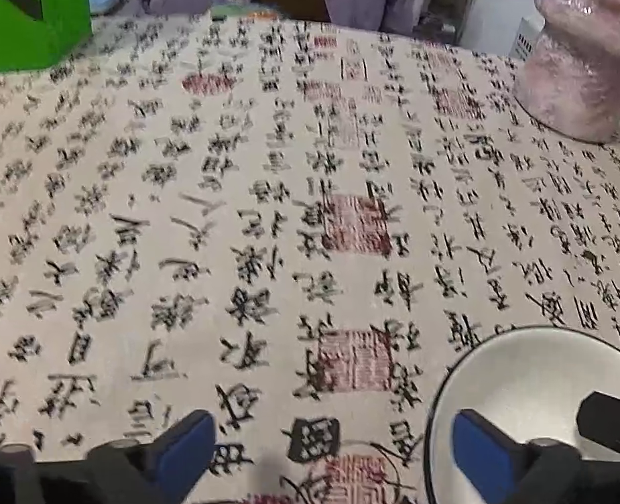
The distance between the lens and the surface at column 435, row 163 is 0.357 meters.
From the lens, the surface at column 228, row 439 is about 0.200 meters away.
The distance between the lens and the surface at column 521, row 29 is 1.287 meters.
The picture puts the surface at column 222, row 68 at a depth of 0.428 meters.
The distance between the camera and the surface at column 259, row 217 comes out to 0.295 meters.
